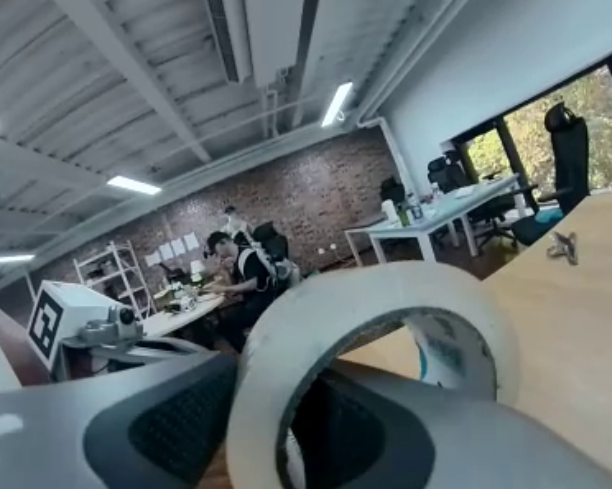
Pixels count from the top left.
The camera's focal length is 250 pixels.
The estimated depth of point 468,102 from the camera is 2.6 metres.
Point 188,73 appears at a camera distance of 2.0 metres.
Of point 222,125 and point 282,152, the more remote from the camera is point 282,152.
